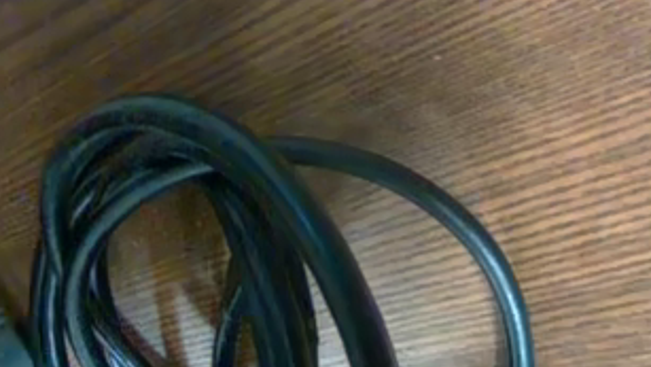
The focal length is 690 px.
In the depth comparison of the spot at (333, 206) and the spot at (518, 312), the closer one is the spot at (518, 312).
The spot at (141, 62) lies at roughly 7.0 inches from the camera.
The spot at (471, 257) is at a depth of 5.7 inches.
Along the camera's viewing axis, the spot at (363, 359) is 3.9 inches out.
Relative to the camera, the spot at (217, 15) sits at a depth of 6.4 inches.
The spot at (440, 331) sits 6.1 inches from the camera.
